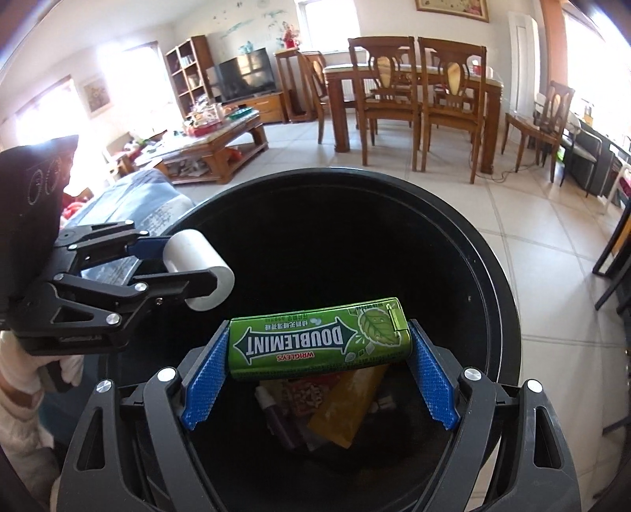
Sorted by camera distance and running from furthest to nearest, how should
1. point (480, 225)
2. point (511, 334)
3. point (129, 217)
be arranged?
point (480, 225) > point (129, 217) > point (511, 334)

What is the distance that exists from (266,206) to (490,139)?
196.2cm

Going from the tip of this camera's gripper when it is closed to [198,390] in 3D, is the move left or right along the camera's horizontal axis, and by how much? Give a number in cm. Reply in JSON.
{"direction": "left", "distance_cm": 4.3}

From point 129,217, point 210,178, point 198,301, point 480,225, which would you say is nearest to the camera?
point 198,301

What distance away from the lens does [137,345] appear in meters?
0.150

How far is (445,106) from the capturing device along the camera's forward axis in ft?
4.328

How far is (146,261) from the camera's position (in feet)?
0.581

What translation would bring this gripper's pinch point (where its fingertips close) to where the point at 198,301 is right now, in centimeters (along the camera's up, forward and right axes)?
(1.1, 2.2, -8.2)

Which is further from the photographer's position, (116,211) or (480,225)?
(480,225)

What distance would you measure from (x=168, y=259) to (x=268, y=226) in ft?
0.364

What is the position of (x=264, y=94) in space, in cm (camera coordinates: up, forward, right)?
(245.6, 286.5, -76.2)

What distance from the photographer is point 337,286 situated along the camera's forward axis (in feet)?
0.912

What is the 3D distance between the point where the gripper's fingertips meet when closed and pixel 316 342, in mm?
25

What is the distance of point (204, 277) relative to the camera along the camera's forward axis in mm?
141

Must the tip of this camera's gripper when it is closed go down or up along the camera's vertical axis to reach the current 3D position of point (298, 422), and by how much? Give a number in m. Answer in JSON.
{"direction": "down", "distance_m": 0.188}

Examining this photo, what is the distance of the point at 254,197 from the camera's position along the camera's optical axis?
22.5cm

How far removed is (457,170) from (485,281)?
192.1 cm

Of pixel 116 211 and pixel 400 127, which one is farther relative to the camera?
pixel 400 127

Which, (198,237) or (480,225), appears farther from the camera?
(480,225)

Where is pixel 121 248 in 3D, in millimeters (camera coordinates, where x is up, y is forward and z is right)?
(12, 146, -152)

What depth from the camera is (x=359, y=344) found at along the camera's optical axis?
0.339 feet

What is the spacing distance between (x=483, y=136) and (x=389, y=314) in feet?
6.531

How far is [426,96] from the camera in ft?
4.023

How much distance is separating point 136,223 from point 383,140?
7.712 feet

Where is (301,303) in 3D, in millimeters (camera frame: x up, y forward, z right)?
(-50, 301, -19)

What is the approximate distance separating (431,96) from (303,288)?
5.919 feet

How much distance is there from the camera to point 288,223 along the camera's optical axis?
24.3cm
